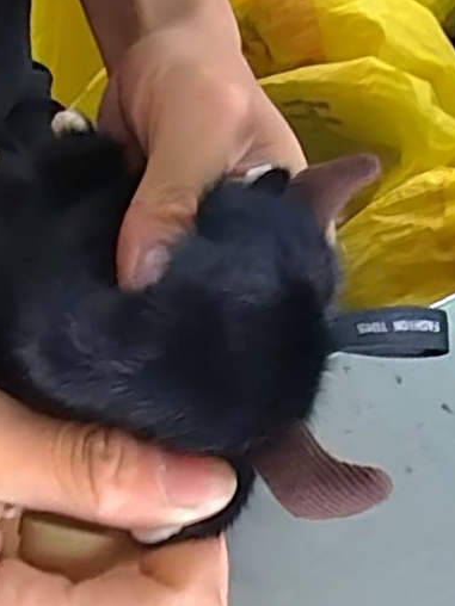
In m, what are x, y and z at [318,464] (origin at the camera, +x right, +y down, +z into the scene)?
(0.020, 0.036, 0.168)

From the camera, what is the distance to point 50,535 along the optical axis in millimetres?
177

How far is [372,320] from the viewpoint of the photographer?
182mm

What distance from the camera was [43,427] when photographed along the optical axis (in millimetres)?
170

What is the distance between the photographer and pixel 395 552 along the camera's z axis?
0.293m

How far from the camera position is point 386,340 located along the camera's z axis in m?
0.184

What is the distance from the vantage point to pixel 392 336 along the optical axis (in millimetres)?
184

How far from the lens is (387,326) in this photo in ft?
0.598

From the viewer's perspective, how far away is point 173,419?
0.549ft

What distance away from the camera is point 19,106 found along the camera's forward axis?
42.1cm
